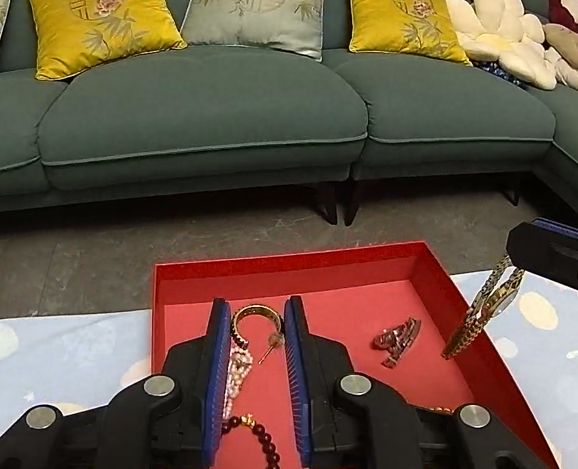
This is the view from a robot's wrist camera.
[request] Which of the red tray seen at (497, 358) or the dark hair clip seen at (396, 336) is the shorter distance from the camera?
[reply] Closer: the red tray
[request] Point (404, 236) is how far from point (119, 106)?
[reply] Best guess: 79.0cm.
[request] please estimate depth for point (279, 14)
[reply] Looks like 97.1cm.
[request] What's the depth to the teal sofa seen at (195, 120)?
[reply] The depth is 71.7cm.
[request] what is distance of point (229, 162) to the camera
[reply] The depth is 76.2cm.
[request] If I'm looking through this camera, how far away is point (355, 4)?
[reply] Somewhere near 107.5cm.
